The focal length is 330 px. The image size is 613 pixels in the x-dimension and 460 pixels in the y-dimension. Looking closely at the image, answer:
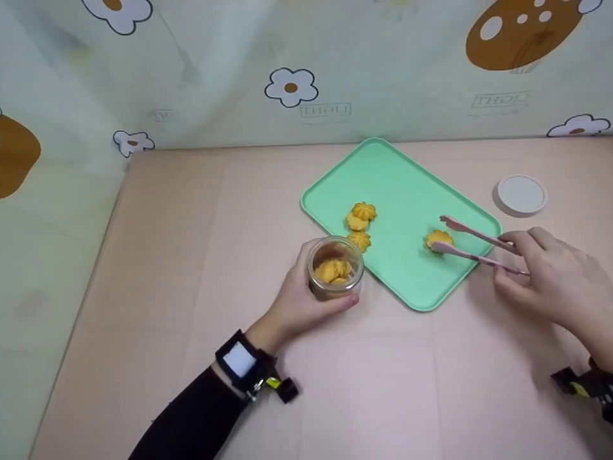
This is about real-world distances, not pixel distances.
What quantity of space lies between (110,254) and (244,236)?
0.253m

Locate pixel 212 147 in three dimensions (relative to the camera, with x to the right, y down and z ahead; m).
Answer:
(-0.208, -0.180, 0.730)

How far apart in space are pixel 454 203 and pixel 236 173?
42.4 cm

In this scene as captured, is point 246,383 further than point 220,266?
No

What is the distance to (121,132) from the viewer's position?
0.673 meters

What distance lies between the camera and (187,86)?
0.563 meters

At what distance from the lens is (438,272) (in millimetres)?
550

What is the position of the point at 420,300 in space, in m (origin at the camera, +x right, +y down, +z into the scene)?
(0.180, 0.112, 0.531)

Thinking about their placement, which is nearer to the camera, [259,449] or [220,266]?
[259,449]

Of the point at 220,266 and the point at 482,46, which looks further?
the point at 220,266

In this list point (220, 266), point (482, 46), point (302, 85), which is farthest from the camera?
point (220, 266)

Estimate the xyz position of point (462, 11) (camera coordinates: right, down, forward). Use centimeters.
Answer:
(19.6, -27.4, 41.7)

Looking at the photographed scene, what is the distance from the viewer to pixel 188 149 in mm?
722

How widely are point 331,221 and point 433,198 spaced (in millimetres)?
190

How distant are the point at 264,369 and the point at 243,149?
17.90 inches

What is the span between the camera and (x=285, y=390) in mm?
471

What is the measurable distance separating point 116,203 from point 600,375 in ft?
2.672

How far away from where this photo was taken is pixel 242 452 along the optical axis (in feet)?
1.540

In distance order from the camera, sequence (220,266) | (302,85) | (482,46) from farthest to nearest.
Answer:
(220,266)
(302,85)
(482,46)

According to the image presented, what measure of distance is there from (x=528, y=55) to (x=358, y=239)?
359mm

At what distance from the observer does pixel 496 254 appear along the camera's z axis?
0.553 metres

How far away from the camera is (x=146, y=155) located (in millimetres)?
729

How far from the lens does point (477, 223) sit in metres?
0.575
